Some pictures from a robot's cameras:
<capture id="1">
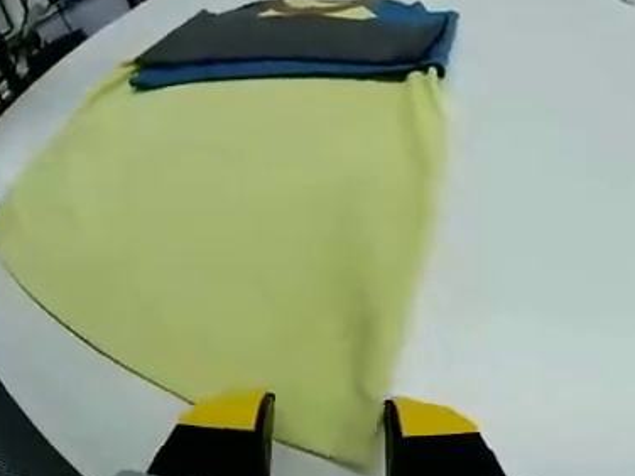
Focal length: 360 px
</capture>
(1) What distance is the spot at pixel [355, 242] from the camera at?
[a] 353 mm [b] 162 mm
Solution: b
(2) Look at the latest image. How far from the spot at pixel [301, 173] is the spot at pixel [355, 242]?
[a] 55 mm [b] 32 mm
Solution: a
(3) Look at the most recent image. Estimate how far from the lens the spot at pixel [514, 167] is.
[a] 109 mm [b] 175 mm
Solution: b
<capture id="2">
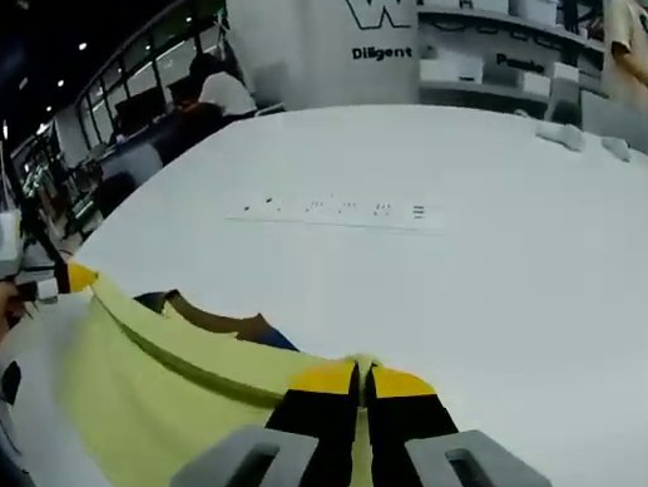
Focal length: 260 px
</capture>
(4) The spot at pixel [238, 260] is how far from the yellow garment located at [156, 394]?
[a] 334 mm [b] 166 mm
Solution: b
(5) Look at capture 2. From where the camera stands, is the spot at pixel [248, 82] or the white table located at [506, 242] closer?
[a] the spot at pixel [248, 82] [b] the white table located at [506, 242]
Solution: b
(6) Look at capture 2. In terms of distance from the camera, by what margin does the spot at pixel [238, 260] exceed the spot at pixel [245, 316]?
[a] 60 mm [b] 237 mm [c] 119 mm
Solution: a
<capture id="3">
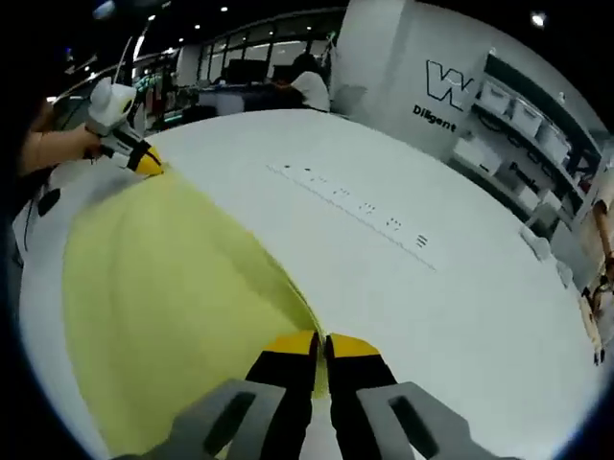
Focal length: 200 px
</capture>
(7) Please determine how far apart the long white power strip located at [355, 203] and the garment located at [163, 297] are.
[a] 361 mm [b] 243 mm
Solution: b
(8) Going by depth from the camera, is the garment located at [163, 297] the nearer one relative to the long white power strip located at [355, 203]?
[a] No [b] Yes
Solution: b
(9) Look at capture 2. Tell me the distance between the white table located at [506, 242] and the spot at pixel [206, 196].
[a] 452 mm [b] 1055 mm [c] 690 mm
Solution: a
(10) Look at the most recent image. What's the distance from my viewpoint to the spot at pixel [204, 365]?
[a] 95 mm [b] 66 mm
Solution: a
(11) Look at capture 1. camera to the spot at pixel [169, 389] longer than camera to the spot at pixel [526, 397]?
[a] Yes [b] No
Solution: a
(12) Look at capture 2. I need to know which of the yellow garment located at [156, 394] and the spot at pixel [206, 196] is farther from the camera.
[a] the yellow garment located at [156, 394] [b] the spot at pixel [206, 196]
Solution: b
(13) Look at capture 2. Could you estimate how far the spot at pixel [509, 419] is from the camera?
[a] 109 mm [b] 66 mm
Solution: a
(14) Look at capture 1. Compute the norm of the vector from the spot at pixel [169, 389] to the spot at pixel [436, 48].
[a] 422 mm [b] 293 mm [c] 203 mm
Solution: b
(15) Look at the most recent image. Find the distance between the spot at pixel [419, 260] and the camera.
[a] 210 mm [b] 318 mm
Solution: a
